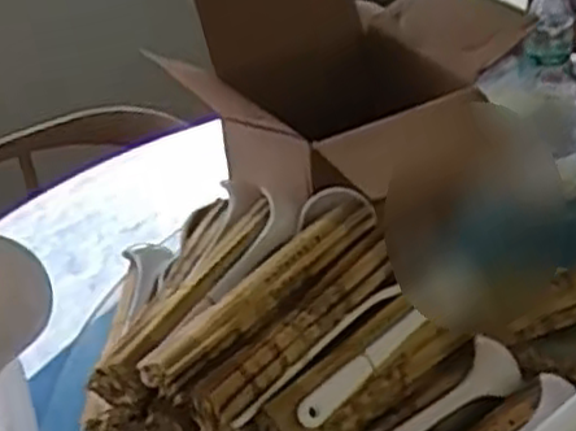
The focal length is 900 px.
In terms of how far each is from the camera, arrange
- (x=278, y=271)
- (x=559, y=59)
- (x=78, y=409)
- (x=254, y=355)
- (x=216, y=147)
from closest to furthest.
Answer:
1. (x=254, y=355)
2. (x=278, y=271)
3. (x=78, y=409)
4. (x=559, y=59)
5. (x=216, y=147)

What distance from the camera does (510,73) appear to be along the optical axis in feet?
3.997

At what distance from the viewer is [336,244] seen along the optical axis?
803 millimetres

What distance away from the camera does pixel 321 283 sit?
762 mm

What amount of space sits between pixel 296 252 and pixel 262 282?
47 mm

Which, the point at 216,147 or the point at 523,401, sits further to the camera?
the point at 216,147

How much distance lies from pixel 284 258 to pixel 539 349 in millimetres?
293

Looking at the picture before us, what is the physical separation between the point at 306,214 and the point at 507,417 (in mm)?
259

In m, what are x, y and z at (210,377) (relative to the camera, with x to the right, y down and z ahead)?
(-0.059, 0.123, 0.676)

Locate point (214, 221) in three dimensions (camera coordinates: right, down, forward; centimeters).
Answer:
(-7.4, 0.6, 90.3)

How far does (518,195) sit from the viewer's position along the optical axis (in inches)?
40.24

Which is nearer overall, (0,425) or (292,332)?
(292,332)

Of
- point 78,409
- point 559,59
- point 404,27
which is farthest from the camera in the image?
point 559,59

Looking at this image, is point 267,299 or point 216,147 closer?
point 267,299

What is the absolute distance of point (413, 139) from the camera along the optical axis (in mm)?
949

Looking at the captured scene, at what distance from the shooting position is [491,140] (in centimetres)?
99.4

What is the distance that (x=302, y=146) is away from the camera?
0.897 meters

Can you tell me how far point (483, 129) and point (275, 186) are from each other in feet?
0.800

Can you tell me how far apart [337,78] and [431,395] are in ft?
1.925

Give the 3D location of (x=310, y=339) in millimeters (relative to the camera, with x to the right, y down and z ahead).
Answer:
(19, 102, 733)

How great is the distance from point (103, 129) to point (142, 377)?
3.630 ft

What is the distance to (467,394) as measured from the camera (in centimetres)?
79.1

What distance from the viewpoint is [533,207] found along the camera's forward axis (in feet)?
3.401
